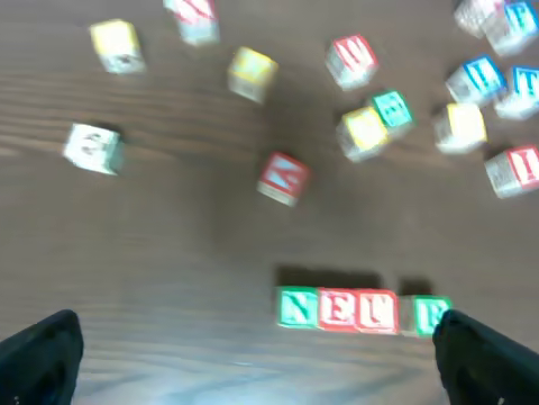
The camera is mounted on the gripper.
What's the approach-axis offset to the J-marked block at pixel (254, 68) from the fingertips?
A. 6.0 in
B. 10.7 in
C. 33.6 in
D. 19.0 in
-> B
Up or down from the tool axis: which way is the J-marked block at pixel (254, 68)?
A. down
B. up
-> B
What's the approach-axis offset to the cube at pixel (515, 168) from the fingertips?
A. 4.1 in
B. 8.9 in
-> B
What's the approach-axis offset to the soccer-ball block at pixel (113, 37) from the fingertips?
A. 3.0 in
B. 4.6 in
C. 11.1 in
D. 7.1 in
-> C
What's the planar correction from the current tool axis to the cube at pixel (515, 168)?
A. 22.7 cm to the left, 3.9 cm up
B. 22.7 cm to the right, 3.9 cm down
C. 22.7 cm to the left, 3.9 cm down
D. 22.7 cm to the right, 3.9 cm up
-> B
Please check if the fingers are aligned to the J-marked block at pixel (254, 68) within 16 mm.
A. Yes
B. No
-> B
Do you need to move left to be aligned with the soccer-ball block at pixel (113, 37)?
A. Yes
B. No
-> A
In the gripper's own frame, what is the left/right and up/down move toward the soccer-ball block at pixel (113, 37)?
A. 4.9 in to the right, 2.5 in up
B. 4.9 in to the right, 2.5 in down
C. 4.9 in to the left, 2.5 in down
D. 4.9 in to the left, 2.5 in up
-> D
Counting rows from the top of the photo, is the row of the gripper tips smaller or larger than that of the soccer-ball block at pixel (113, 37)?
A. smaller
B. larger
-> B
